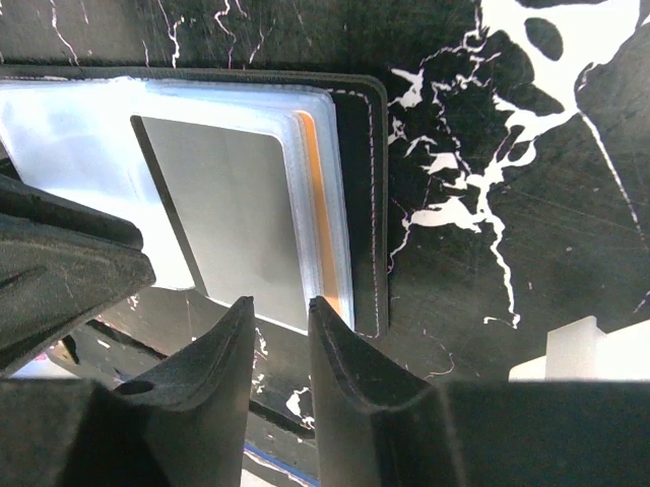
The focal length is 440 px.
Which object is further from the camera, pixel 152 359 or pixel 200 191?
pixel 152 359

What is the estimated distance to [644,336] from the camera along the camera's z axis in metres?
0.122

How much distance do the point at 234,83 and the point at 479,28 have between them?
0.061 metres

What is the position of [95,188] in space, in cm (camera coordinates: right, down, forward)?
(-8.8, -2.1, 16.2)

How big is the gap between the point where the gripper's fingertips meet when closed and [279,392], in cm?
12.1

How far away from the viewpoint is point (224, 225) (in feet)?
0.481

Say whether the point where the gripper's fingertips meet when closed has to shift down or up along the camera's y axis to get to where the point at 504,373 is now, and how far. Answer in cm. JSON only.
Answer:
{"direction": "down", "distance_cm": 2.6}

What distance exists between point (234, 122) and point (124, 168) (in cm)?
5.7

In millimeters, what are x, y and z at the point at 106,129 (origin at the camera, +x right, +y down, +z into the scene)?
(-72, -37, 138)

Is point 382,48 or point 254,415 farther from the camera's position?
point 254,415

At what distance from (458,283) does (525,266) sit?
0.069 ft

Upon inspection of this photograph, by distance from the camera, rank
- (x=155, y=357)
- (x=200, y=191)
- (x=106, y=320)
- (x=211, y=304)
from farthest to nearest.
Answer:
1. (x=155, y=357)
2. (x=106, y=320)
3. (x=211, y=304)
4. (x=200, y=191)

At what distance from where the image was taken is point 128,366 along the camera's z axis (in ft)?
1.129

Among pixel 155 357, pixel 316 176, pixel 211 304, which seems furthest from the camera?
pixel 155 357

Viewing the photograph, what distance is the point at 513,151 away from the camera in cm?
10.9

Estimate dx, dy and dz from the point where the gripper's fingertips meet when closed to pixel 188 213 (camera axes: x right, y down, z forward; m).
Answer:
(-0.032, -0.031, 0.002)

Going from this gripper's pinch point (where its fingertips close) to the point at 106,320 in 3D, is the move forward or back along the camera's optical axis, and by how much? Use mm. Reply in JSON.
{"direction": "forward", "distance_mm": 141}

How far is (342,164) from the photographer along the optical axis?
12.1cm

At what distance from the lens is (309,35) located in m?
0.108

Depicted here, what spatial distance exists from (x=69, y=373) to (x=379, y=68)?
0.453m

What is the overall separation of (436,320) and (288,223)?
0.065 metres

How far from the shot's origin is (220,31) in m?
0.116

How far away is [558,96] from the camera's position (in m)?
0.097

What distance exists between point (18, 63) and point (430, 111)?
15.0cm

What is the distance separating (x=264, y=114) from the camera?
11.0 cm

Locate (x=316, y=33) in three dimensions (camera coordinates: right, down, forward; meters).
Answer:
(-0.002, -0.051, 0.107)
